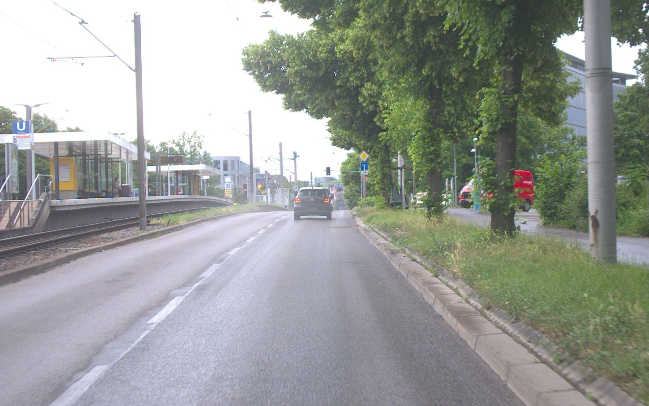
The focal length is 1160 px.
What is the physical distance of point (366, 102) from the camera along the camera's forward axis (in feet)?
164

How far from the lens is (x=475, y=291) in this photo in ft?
45.4

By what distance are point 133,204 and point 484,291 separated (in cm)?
4794

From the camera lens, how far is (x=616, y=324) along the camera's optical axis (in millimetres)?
9460

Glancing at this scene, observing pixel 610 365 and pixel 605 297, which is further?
pixel 605 297

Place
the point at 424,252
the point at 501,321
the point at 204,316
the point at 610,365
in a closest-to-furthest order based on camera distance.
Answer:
the point at 610,365 < the point at 501,321 < the point at 204,316 < the point at 424,252

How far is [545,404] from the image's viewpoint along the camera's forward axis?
760 cm

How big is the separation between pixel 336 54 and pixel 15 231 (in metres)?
19.1

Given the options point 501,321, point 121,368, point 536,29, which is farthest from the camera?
point 536,29

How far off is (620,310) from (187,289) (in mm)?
8112

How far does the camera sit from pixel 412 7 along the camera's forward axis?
91.8 ft

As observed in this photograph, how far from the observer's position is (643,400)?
6817 mm

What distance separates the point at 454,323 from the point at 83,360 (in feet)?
14.1

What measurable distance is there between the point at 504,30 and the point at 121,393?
12.0 metres

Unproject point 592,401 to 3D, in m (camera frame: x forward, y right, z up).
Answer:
(7.45, 1.74, -1.30)

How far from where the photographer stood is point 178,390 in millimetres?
8920

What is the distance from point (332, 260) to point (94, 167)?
40.6 metres

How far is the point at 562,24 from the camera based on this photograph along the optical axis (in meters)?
22.3

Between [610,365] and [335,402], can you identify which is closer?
[610,365]

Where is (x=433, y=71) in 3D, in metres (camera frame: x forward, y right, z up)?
(28.95, 2.79, 3.16)

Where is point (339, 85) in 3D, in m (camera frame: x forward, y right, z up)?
(50.57, 0.75, 4.93)

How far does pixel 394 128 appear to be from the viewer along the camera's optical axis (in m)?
51.2
